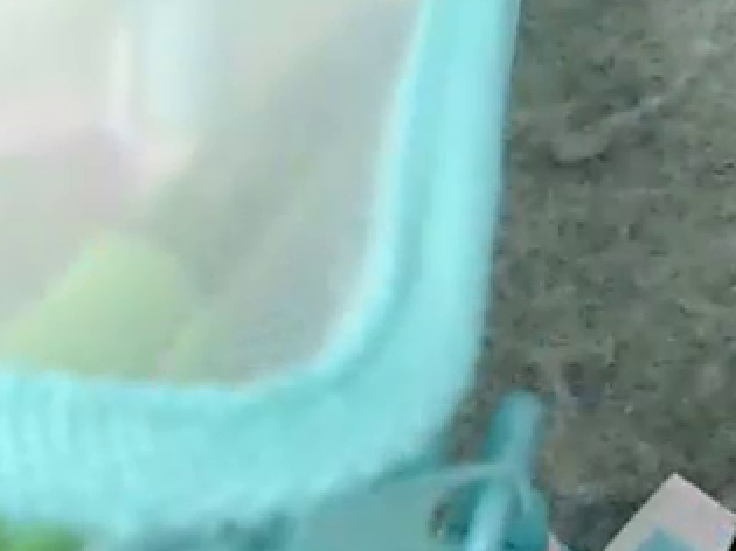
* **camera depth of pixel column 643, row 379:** 17.4 cm.
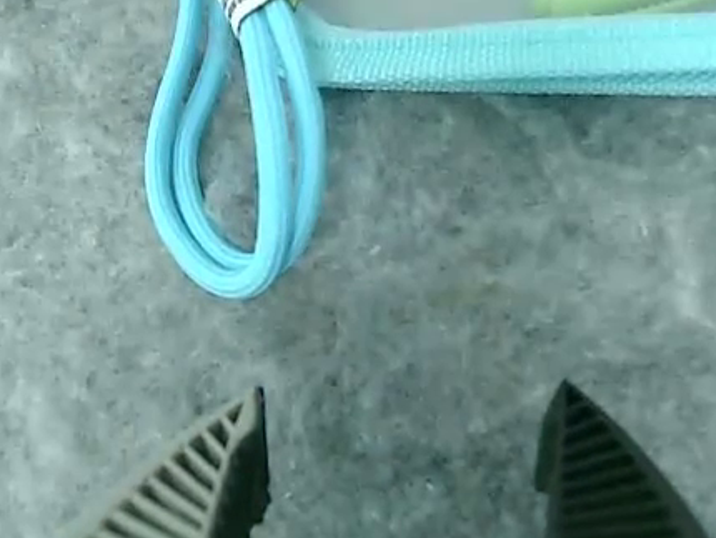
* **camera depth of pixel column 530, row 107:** 16.5 cm.
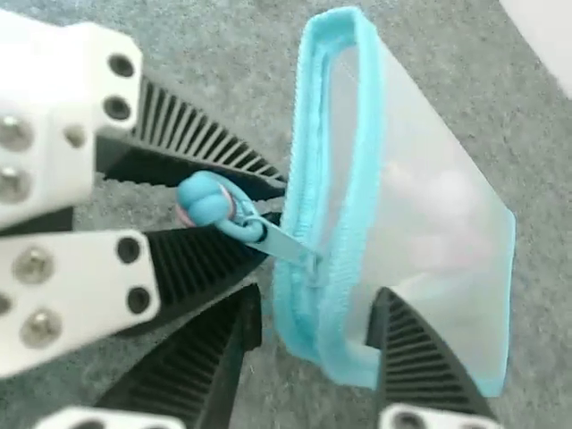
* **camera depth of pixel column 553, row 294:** 28.5 cm.
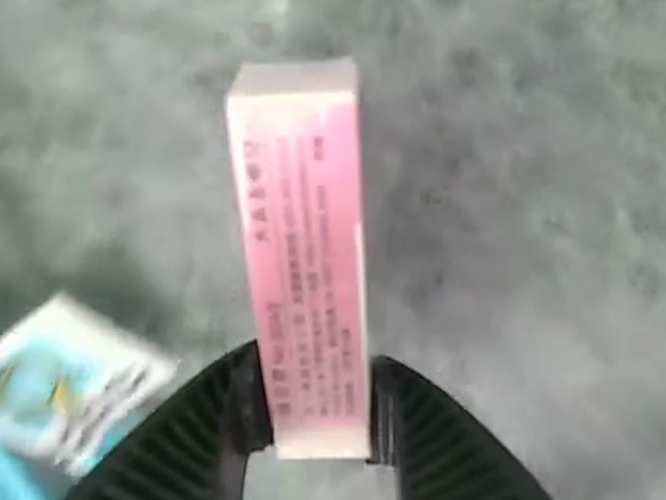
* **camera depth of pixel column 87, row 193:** 13.1 cm.
